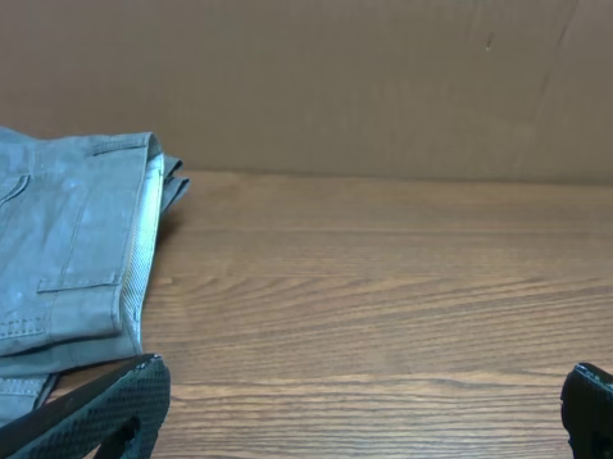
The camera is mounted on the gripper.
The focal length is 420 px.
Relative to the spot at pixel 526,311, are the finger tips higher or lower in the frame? The finger tips are lower in the frame.
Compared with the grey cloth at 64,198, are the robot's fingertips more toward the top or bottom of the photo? The robot's fingertips are closer to the bottom edge than the grey cloth at 64,198.
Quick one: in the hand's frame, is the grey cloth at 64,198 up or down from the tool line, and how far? Shift 0.048m down.
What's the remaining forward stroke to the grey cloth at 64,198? Estimated 0.234m.
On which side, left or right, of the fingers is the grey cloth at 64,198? I'd say left.
